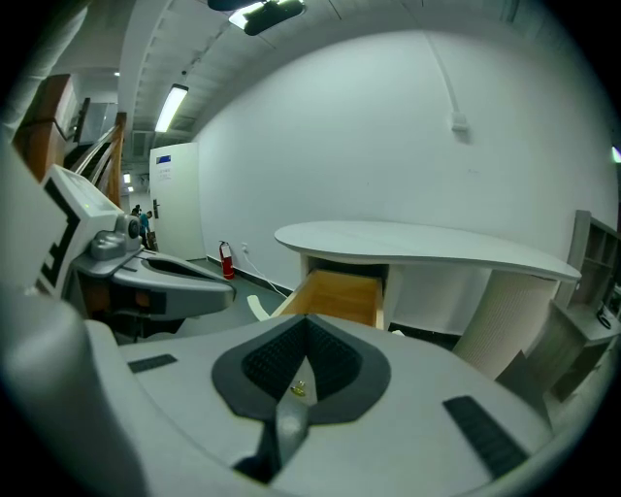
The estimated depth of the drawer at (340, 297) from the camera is 46.7 centimetres.
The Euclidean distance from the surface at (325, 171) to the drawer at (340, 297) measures 76.6 centimetres.
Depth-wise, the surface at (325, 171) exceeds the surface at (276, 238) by 47.5 centimetres.
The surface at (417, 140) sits 56.8 centimetres from the camera.
